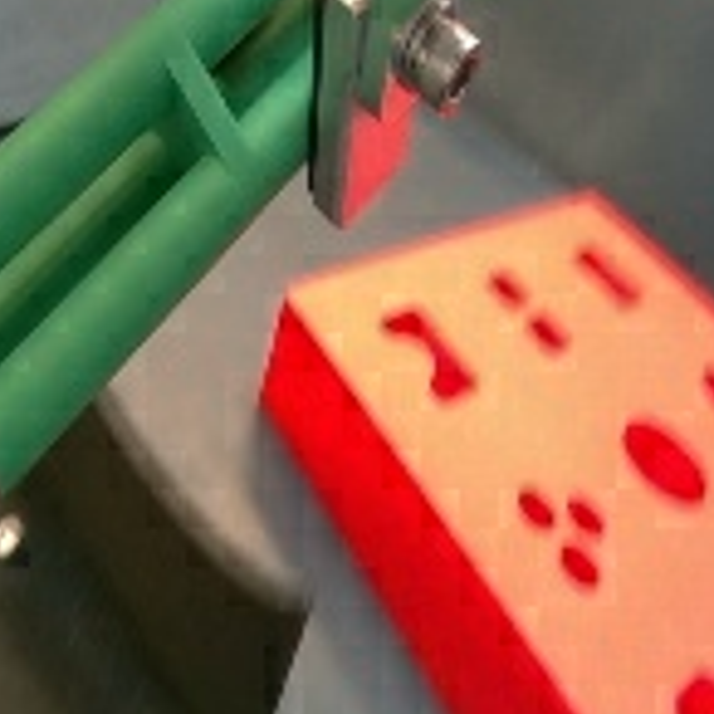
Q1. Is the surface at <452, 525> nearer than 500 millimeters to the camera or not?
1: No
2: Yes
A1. 2

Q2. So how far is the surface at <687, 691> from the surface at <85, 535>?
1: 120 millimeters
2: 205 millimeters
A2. 2

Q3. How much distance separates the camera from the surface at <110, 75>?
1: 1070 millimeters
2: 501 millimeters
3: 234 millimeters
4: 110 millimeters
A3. 4

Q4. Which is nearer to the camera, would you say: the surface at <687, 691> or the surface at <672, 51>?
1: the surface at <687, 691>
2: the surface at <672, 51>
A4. 1

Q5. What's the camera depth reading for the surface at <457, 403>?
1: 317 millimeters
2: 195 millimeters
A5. 1

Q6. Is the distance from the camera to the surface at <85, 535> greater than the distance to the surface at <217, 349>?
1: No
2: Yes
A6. 1

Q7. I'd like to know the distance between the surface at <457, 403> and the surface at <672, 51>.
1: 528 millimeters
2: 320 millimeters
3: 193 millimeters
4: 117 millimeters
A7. 2

